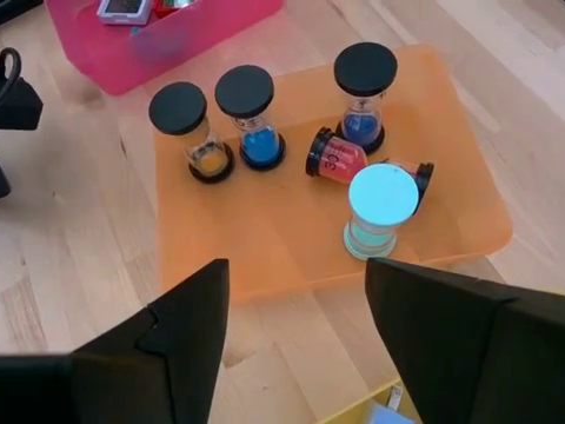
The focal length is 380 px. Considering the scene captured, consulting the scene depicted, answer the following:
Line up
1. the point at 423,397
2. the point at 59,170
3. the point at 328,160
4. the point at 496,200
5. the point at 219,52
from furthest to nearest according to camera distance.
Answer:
the point at 219,52 > the point at 59,170 > the point at 328,160 > the point at 496,200 > the point at 423,397

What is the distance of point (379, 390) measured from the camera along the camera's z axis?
0.969 feet

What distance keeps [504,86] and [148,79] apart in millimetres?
377

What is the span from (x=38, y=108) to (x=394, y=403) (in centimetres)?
42.5

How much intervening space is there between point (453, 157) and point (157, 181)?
11.21 inches

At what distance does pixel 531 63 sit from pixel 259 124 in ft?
0.931

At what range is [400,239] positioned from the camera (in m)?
0.338

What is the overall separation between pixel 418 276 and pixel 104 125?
1.395 feet

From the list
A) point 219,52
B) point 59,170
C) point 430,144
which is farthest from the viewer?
point 219,52

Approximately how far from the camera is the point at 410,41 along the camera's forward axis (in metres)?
0.414

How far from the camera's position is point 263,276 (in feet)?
1.121

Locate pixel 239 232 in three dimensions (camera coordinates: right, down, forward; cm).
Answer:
(-4.1, 1.9, 35.9)

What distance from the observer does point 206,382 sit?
3.15 inches

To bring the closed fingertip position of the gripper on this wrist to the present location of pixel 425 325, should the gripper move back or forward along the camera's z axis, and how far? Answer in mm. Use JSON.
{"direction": "back", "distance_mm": 33}

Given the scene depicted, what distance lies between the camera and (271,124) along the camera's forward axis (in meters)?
0.358

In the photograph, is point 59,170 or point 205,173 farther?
point 59,170

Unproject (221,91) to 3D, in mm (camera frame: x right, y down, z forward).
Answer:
(-47, -94, 295)

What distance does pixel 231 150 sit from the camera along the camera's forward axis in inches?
15.14

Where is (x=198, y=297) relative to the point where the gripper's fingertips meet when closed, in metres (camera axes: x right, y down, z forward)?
(-0.023, 0.000, -0.032)

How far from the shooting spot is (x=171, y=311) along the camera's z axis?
7.1 centimetres

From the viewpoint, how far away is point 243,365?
31.7 cm

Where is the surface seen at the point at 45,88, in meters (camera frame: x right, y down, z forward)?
(-0.291, -0.151, 0.453)

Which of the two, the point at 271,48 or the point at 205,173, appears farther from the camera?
the point at 271,48

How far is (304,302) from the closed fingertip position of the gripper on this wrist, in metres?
0.229

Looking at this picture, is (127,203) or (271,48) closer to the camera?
(127,203)

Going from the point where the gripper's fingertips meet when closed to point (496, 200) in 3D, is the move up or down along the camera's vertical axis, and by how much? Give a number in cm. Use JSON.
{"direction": "up", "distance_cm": 2.6}

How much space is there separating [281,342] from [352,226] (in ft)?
0.370
